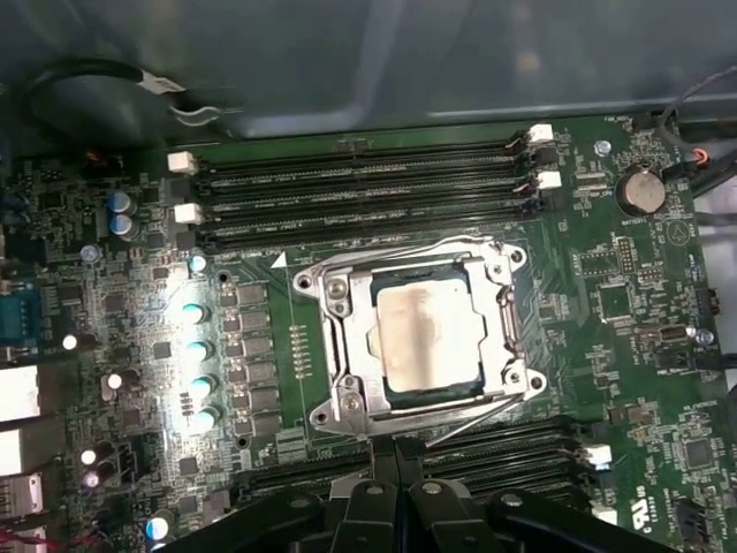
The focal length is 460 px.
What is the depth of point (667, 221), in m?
0.216
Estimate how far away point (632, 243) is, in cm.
21.3
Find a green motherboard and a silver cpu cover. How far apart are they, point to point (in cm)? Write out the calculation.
Green motherboard: pixel (173, 300), depth ~ 18.2 cm
Silver cpu cover: pixel (420, 319), depth ~ 18.7 cm
Difference in the image plane ~ 10.0 cm
Depth difference = 18.7 - 18.2 = 0.5 cm
Straight-line distance = sqrt(difference in the image plane**2 + depth difference**2) = sqrt(10.0**2 + 0.5**2) = 10.0 cm
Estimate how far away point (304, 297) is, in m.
0.190
